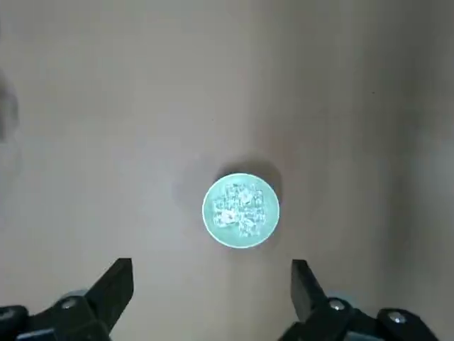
How far are the tips of the gripper jaws from the small pale green bowl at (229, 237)? Reply in plain English. Measured at the fingertips, my distance to the small pale green bowl is 35.6 cm.
